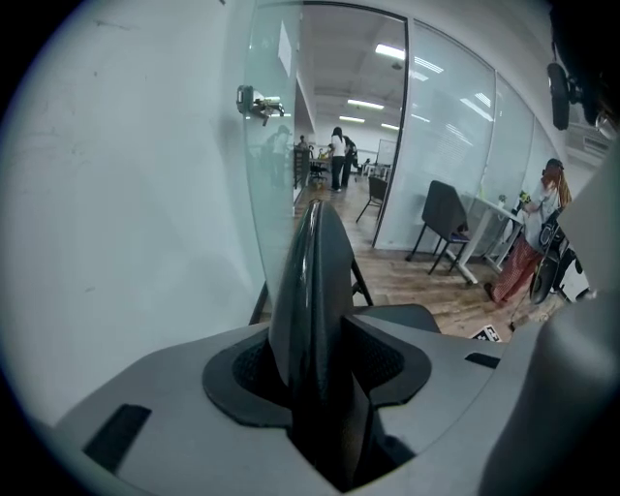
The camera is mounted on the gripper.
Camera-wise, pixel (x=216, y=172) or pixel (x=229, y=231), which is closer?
Pixel (x=216, y=172).
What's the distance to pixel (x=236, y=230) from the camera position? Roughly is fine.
0.57 meters.
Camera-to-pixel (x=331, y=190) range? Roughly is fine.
3.76 meters.
